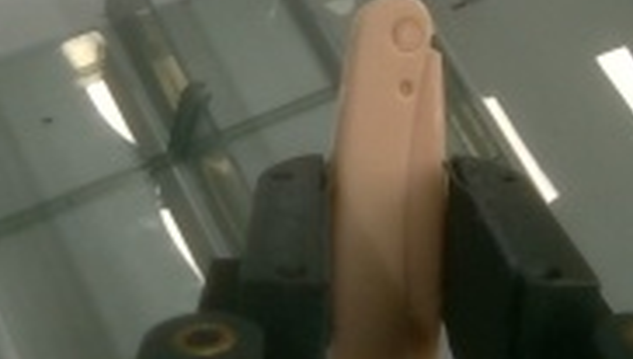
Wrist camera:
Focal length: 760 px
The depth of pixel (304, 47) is 9.3 in.
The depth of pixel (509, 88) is 9.7 in.
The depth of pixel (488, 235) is 3.1 in.
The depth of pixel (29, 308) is 7.4 in.
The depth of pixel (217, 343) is 2.7 in.
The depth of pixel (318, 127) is 9.0 in.
